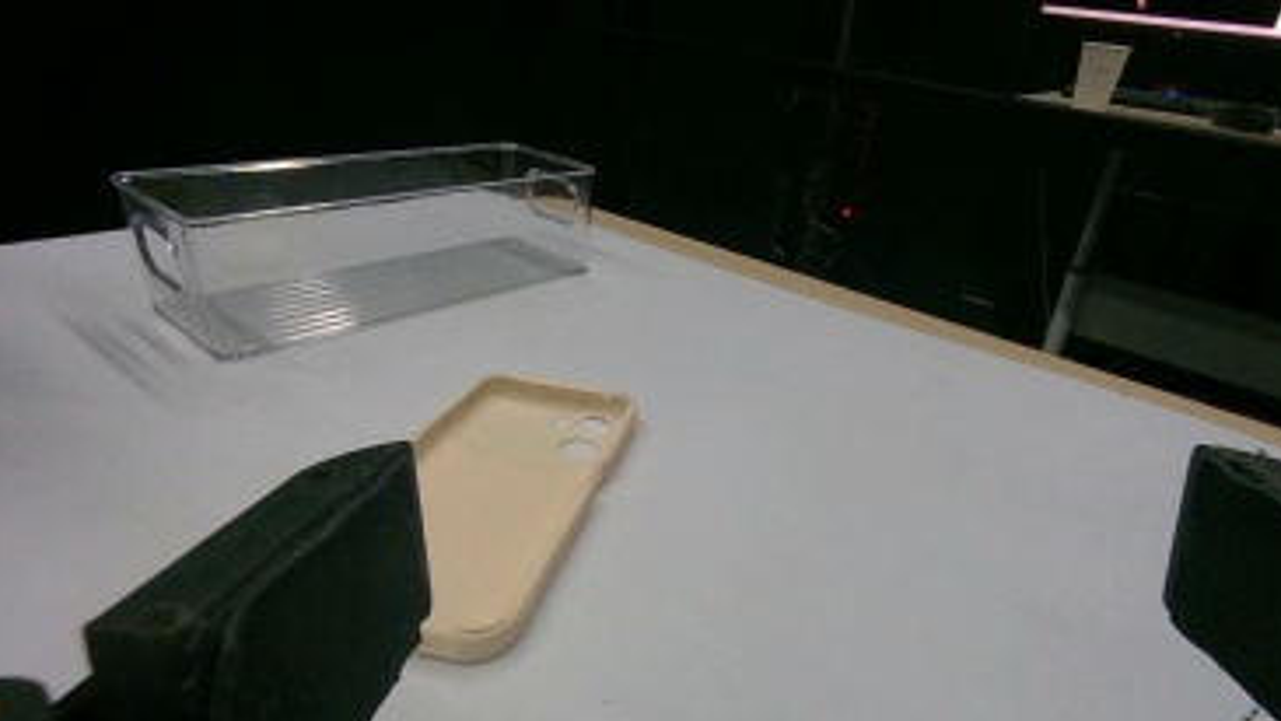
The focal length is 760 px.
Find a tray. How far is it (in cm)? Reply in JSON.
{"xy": [299, 250], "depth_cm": 38.8}
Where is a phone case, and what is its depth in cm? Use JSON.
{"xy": [519, 449], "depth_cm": 33.7}
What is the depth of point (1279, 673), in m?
0.071
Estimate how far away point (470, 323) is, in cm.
44.9
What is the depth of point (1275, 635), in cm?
7.1
